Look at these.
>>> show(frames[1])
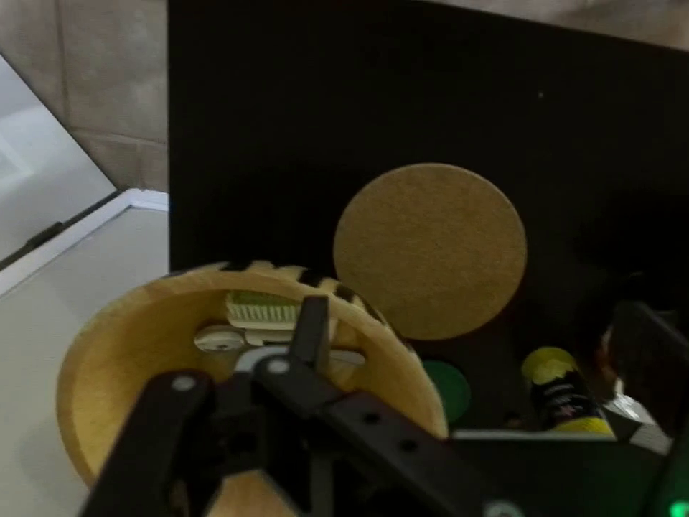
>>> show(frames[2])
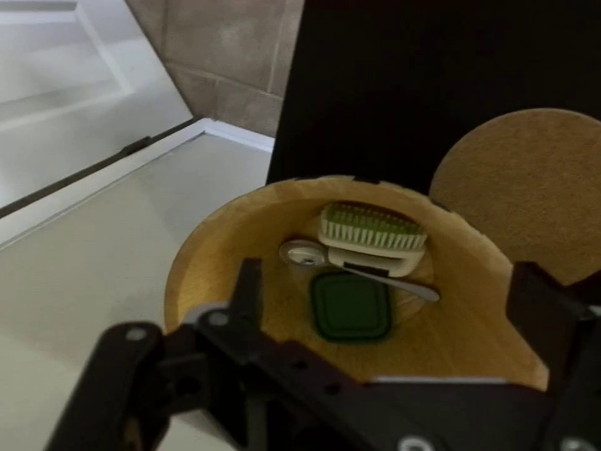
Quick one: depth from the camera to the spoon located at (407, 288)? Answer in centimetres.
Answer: 48.1 centimeters.
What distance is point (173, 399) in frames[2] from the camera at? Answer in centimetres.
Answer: 11.3 centimeters.
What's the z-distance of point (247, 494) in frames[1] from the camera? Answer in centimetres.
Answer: 52.7 centimeters.
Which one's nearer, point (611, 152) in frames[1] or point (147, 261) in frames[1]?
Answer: Point (611, 152) in frames[1].
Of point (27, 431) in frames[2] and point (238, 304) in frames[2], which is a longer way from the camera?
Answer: Point (27, 431) in frames[2].
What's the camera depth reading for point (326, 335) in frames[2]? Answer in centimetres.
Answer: 51.5 centimeters.
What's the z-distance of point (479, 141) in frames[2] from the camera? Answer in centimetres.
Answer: 41.1 centimeters.
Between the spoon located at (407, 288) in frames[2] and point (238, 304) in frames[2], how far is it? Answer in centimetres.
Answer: 38.0 centimeters.
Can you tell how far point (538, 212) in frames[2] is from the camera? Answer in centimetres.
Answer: 42.3 centimeters.
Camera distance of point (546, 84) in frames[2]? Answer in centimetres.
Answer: 38.4 centimeters.
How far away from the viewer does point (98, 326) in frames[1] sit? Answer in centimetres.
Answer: 40.2 centimeters.
